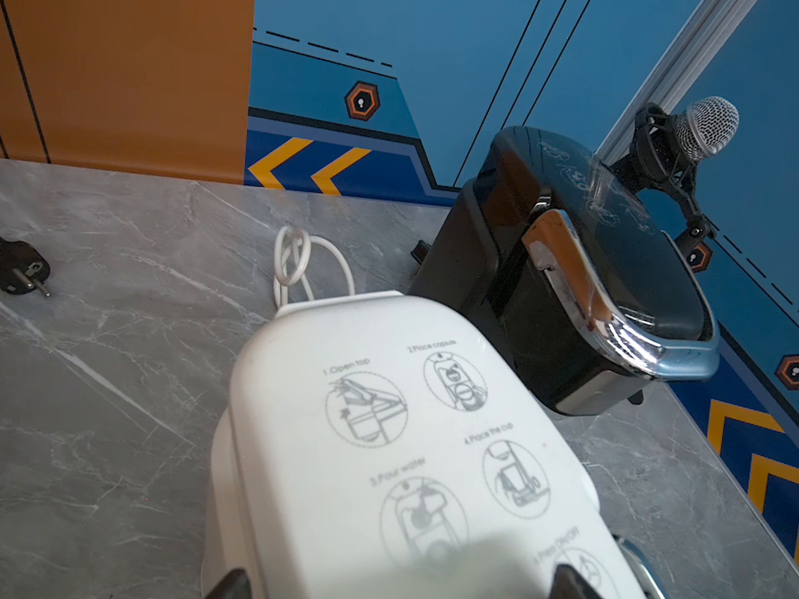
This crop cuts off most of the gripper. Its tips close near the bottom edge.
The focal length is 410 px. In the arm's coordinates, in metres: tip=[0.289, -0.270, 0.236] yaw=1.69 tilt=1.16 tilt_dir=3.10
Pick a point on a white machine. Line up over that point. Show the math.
White machine: at (401, 504)
Going straight down, the gripper lands at: (402, 588)
Gap right in the picture: about -0.003 m
Gap up in the picture: about 0.015 m
Picture right, in the arm's axes = (cos(yaw), sin(yaw)) = (cos(1.69), sin(1.69)) = (-0.119, 0.993)
Picture up, in the arm's axes = (-sin(yaw), cos(yaw)) = (-0.993, -0.119)
Move = gap right * picture right + gap up * picture up = -0.003 * (-0.119, 0.993) + 0.015 * (-0.993, -0.119) = (-0.015, -0.005) m
Target = tip + move = (0.289, -0.270) + (-0.015, -0.005) = (0.274, -0.275) m
Distance to move = sqrt((-0.015)^2 + (-0.005)^2) = 0.016 m
Lined up to begin with (within 0.02 m)? 0.016 < 0.02, so yes
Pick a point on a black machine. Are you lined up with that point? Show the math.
Black machine: at (552, 260)
Going straight down, the gripper lands at: (402, 588)
Gap right in the picture: about 0.095 m
Gap up in the picture: about 0.164 m
Picture right, in the arm's axes = (cos(yaw), sin(yaw)) = (cos(1.69), sin(1.69)) = (-0.119, 0.993)
Picture up, in the arm's axes = (-sin(yaw), cos(yaw)) = (-0.993, -0.119)
Move = gap right * picture right + gap up * picture up = 0.095 * (-0.119, 0.993) + 0.164 * (-0.993, -0.119) = (-0.174, 0.075) m
Target = tip + move = (0.289, -0.270) + (-0.174, 0.075) = (0.115, -0.195) m
Distance to move = sqrt((-0.174)^2 + 0.075^2) = 0.189 m
Lined up (within 0.02 m)? 0.189 >= 0.02, so no
